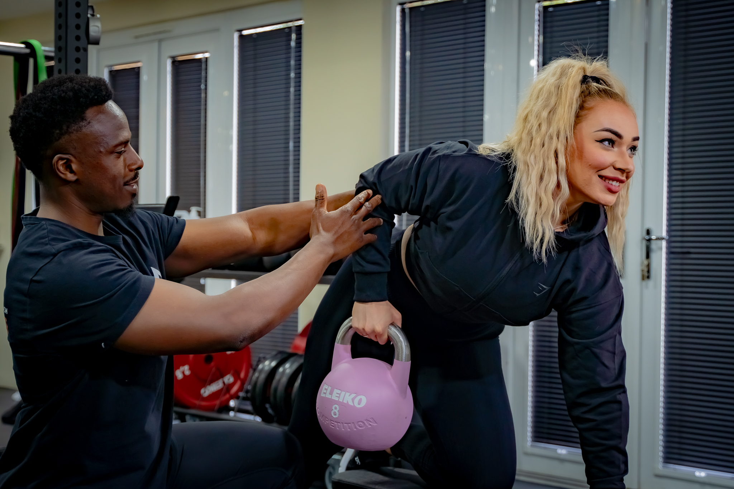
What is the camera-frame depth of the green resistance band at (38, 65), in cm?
193.8
